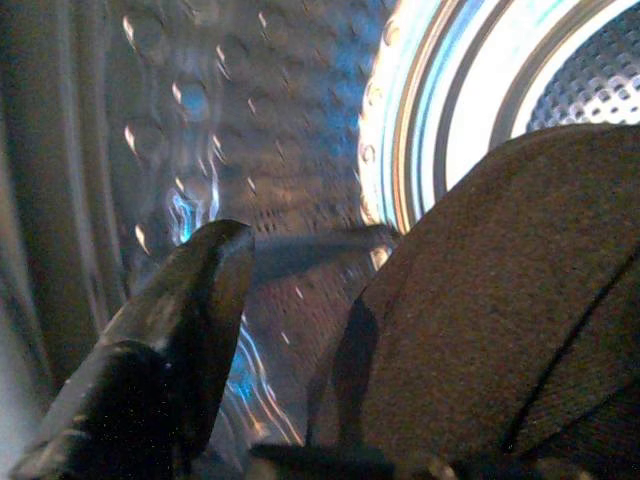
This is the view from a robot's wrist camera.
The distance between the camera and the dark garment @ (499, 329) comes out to 0.073 m.
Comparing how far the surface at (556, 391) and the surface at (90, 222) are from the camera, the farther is the surface at (90, 222).
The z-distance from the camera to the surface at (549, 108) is 0.427 m.
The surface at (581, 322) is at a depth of 0.068 m.
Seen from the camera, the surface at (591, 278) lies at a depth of 0.070 m.
